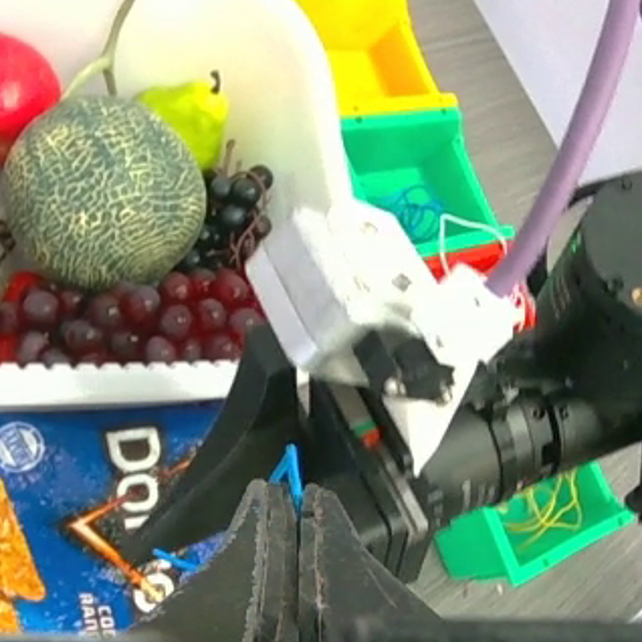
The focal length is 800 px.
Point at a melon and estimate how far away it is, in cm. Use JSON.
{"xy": [105, 196], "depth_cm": 43.6}
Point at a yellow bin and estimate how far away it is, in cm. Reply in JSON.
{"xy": [358, 15], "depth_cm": 67.2}
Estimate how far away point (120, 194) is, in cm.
43.8
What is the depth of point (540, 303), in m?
0.255
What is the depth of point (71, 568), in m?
0.462
